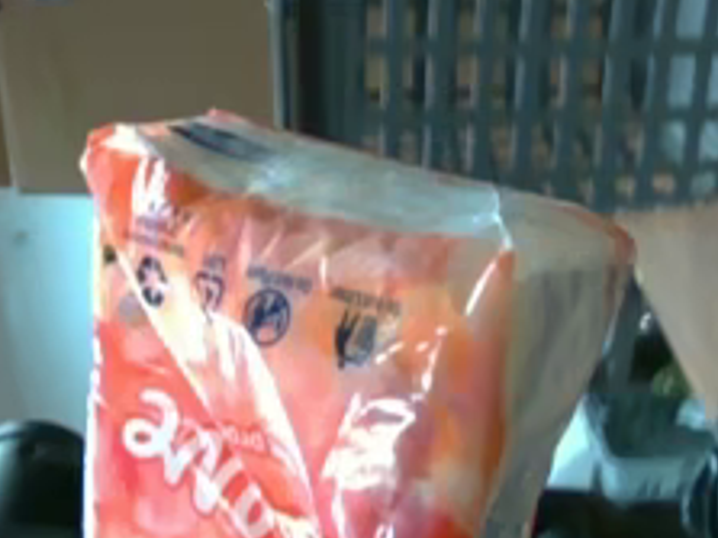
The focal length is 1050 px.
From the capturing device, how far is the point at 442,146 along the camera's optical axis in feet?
1.74

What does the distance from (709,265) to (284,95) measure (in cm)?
33.9

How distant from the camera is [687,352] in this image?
2.432 feet

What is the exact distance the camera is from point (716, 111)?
1.745 ft

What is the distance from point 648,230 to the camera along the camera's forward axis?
838 millimetres

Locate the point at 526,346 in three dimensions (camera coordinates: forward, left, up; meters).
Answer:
(0.090, -0.015, -0.007)

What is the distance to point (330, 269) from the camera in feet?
0.31

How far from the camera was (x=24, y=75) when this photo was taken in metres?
1.02

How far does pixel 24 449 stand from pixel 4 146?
640 mm

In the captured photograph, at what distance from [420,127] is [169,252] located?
0.43m

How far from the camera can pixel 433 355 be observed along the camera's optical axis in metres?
0.09

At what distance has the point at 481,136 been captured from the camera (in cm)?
52.9

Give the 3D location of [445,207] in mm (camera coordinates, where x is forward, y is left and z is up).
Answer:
(101, -9, 6)

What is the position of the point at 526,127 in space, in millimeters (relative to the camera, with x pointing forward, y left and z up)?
(527, -85, 72)

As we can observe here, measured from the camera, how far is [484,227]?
9.7 cm
